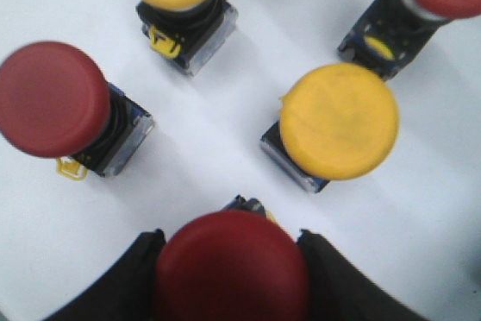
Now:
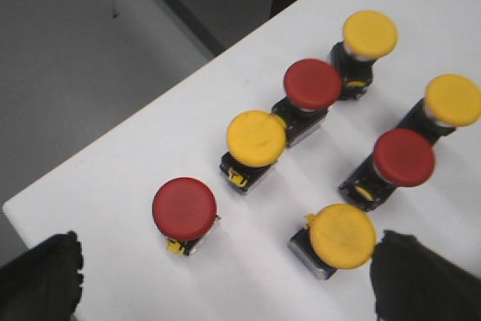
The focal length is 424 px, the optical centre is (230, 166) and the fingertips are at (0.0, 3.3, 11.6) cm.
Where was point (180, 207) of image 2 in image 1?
[36, 100]
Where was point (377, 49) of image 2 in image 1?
out of view
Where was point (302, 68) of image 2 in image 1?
out of view
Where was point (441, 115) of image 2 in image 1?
out of view
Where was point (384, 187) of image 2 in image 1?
[414, 31]
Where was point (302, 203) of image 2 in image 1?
[279, 79]
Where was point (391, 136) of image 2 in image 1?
out of view
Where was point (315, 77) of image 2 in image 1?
out of view
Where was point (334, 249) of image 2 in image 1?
[321, 148]
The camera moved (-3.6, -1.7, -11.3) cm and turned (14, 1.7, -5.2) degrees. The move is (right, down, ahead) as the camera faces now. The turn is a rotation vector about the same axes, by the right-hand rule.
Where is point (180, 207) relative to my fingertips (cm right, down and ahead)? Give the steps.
Same point in image 1: (36, 100)
Lens distortion: small
With the camera's turn undone = (36, 100) rotated by (-14, -1.7, 5.2) degrees = (25, 186)
Parallax in x = 25 - 180 = -155 px
Pixels from centre = 25 - 230 = -205 px
Depth = (focal length * move right - pixels from centre * move ahead) / parallax = (424 * (-3.6) - (-205) * (-11.3)) / (-155) = (-1526.4 - 2316.5) / (-155) = -3842.9 / (-155) = 24.8 cm
Right of the camera = (x - centre x) * depth / focal length = (180 - 230) * 24.8 / 424 = -2.9 cm
Down from the camera = (y - centre y) * depth / focal length = (207 - 166) * 24.8 / 424 = 2.4 cm
Offset = (right, down, depth) - fingertips = (-2.9, 2.4, 24.8) - (0.0, 3.3, 11.6) = (-2.9, -0.9, 13.2) cm
Between the fingers? no
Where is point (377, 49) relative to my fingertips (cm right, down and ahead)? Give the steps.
Same point in image 1: out of view, so can't triangulate
Depth ~ 29.0 cm
Right of the camera = (x - centre x) * depth / focal length = (377 - 230) * 29.0 / 424 = 10.1 cm
Down from the camera = (y - centre y) * depth / focal length = (49 - 166) * 29.0 / 424 = -8.0 cm
Offset = (right, down, depth) - fingertips = (10.1, -8.0, 29.0) - (0.0, 3.3, 11.6) = (10.1, -11.3, 17.4) cm
Between the fingers? no
